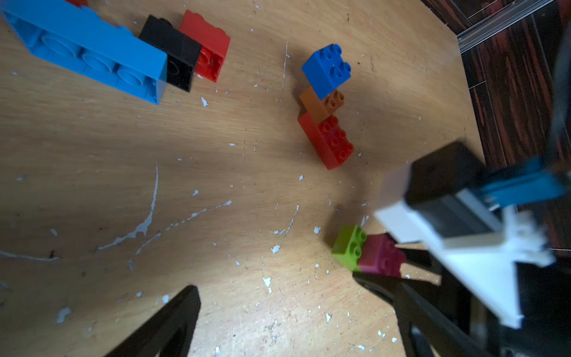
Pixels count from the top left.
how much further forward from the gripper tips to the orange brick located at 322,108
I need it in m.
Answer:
0.137 metres
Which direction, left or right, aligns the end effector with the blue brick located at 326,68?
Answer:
Right
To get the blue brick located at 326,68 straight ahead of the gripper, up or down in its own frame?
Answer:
Up
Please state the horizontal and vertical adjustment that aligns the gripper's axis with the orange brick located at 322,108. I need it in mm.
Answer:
Right 29 millimetres, up 59 millimetres
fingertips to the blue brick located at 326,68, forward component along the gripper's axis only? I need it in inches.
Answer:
5.2 inches
